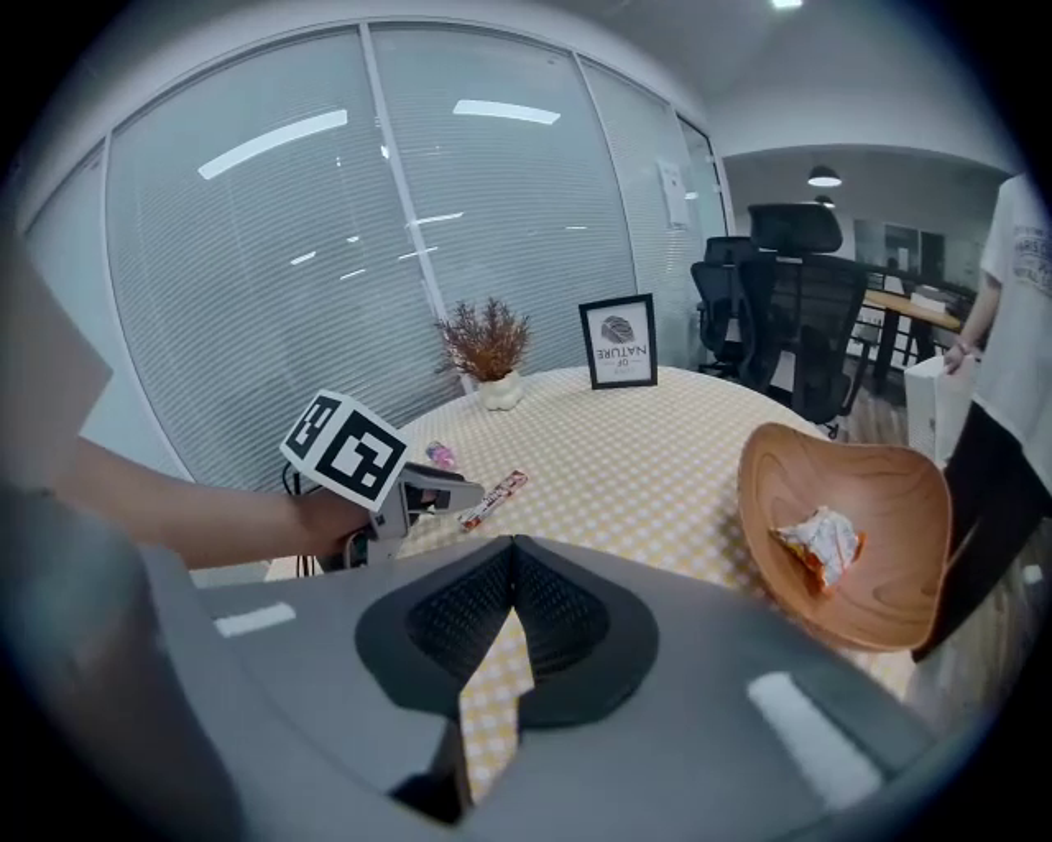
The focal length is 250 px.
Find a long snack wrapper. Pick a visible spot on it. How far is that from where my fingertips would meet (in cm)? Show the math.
Where the fingertips would meet: pixel (508, 532), depth ≈ 10.7 cm
Long snack wrapper: pixel (469, 518), depth ≈ 32.0 cm
Forward = object depth - fingertip depth = 32.0 - 10.7 = 21.3 cm
Right of the fingertips ≈ -6.7 cm
Down from the fingertips ≈ 8.7 cm
Total distance = sqrt(forward^2 + right^2 + down^2) = sqrt(21.3^2 + (-6.7)^2 + 8.7^2) = 24.0 cm
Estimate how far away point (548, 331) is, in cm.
102.4
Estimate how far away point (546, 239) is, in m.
0.891
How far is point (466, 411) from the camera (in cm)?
67.2
